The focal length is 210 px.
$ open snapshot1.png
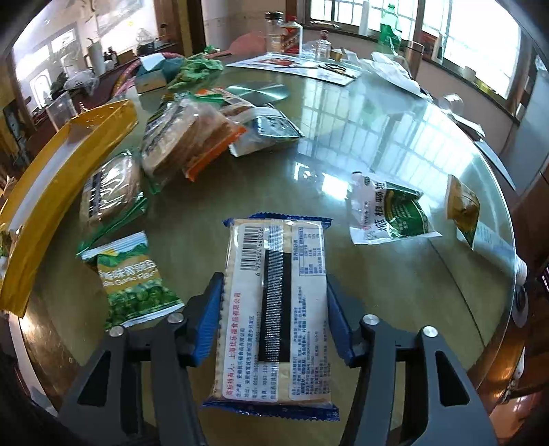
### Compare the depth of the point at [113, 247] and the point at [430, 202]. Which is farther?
The point at [430, 202]

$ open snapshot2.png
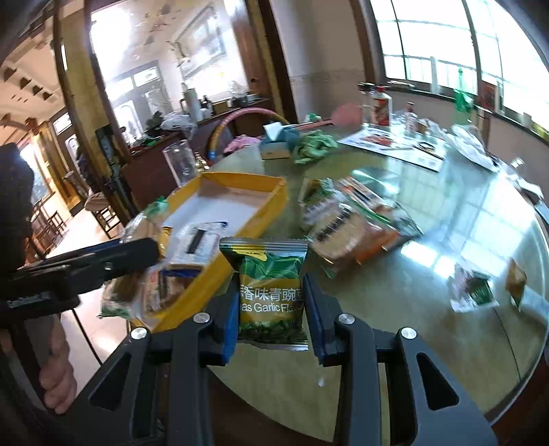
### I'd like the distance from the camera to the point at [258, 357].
8.6 inches

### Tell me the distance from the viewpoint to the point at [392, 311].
8.7 inches

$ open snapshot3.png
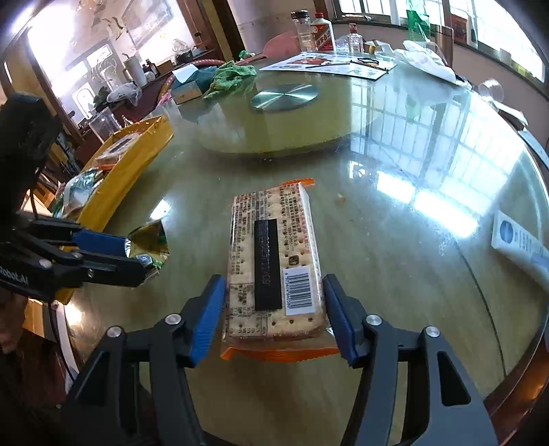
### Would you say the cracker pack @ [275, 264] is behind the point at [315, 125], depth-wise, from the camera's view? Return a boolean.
False

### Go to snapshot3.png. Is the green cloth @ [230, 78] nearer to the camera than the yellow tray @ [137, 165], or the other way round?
The yellow tray

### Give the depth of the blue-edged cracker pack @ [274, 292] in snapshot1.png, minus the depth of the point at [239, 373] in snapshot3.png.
-1.1 inches

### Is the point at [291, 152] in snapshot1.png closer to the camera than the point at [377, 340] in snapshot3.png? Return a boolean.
False

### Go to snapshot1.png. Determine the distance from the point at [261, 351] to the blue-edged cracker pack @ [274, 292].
1.2 inches

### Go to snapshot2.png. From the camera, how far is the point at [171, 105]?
135.4 inches

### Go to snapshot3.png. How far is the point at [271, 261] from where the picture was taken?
4.6 inches

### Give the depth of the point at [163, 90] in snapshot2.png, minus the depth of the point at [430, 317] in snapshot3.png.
122.0 inches

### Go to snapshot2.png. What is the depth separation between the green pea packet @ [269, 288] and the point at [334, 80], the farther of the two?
54.4 inches

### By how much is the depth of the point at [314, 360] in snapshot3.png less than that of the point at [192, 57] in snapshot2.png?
95.2 inches

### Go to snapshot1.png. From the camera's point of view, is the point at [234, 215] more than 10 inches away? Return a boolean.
False

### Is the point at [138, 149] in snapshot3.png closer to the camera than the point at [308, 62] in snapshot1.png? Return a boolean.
True

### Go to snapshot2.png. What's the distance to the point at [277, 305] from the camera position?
4.0 inches

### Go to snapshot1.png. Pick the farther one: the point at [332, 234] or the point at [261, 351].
The point at [332, 234]

